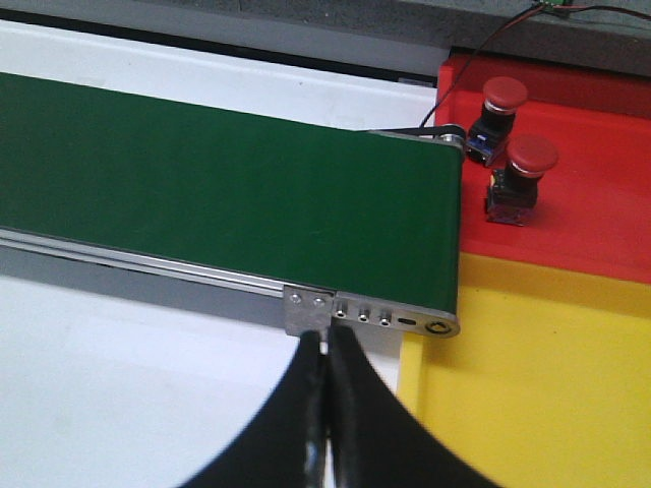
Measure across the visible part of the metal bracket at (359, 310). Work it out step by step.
True span ≈ 10.8 cm
Opposite edges: (285, 310), (447, 312)
Span in pixels = sqrt((447 - 285)^2 + (312 - 310)^2) = 162 px
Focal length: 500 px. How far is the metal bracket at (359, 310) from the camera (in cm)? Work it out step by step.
Depth = focal length * true span / span in pixels = 500 * 10.8 / 162 = 33.3 cm
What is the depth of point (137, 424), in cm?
33.4
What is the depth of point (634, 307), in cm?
38.7
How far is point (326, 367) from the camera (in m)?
0.10
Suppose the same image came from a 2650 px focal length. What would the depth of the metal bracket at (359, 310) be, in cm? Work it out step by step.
Depth = focal length * true span / span in pixels = 2650 * 10.8 / 162 = 176.7 cm
